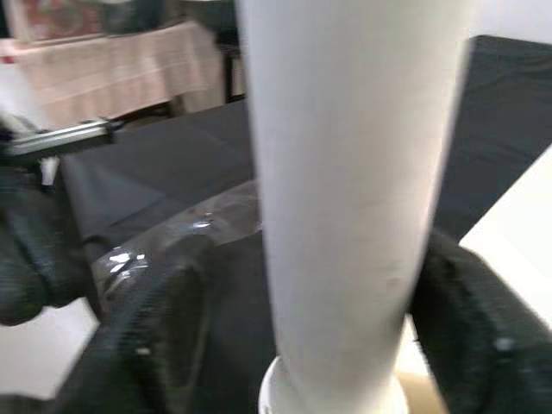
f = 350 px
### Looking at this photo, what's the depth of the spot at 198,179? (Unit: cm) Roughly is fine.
35 cm or so.

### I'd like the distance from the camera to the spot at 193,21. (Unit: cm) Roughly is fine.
Somewhere near 91 cm.

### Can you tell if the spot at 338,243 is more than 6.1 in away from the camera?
nope

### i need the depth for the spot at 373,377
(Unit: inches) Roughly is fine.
It's roughly 3 in from the lens.

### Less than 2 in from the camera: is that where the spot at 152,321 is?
nope

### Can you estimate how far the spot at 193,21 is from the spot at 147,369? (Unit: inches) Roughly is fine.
I'd say 39 in.

